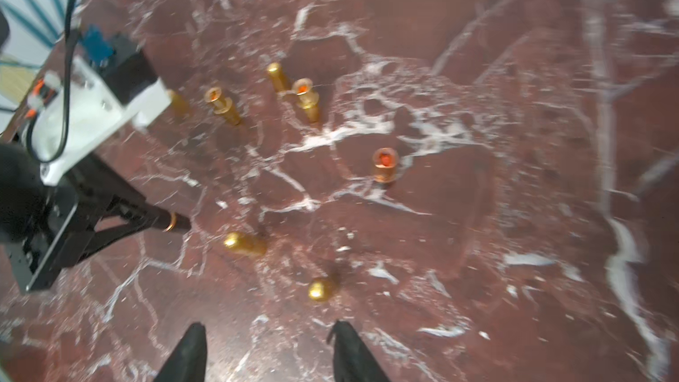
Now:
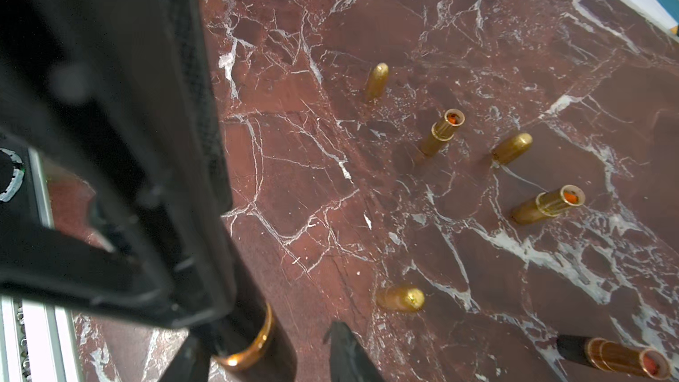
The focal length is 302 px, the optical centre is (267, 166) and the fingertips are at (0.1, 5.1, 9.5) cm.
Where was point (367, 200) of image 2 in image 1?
[215, 189]
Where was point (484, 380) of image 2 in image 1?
[345, 249]
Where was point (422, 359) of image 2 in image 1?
[301, 270]
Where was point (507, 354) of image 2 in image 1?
[350, 218]
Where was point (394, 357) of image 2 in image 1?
[283, 284]
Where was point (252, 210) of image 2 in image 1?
[145, 262]
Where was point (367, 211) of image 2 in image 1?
[217, 197]
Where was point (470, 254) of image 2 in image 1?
[295, 169]
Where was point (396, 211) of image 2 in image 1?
[236, 180]
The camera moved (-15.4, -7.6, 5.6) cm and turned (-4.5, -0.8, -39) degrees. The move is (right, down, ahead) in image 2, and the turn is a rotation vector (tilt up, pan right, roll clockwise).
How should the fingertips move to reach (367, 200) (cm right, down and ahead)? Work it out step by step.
Same point in image 1: (215, 189)
Lens distortion: small
Corrected for the turn = (215, 189) rotated by (4.5, 0.8, 39) degrees = (224, 131)
Shift in x = 224 - 367 = -143 px
Pixels from centre = 224 - 267 = -43 px
Depth = (focal length * move right - pixels from centre * move ahead) / shift = (302 * (-15.4) - (-43) * 5.6) / (-143) = (-4650.8 - (-240.8)) / (-143) = -4410 / (-143) = 30.8 cm
Right of the camera: about 10.3 cm
Down from the camera: about 3.2 cm
Offset = (right, down, depth) - fingertips = (10.3, 3.2, 30.8) - (0.1, 5.1, 9.5) = (10.2, -1.9, 21.3) cm
If I closed now, would that point be between the fingertips? no
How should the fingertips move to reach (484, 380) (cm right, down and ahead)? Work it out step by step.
Same point in image 1: (345, 249)
Lens distortion: small
Corrected for the turn = (345, 249) rotated by (4.5, 0.8, 39) degrees = (287, 257)
Shift in x = 287 - 484 = -197 px
Pixels from centre = 287 - 267 = 20 px
Depth = (focal length * move right - pixels from centre * move ahead) / shift = (302 * (-15.4) - 20 * 5.6) / (-197) = (-4650.8 - 112) / (-197) = -4762.8 / (-197) = 24.2 cm
Right of the camera: about 17.5 cm
Down from the camera: about 16.1 cm
Offset = (right, down, depth) - fingertips = (17.5, 16.1, 24.2) - (0.1, 5.1, 9.5) = (17.4, 11.0, 14.7) cm
If I closed now, would that point be between the fingertips? no
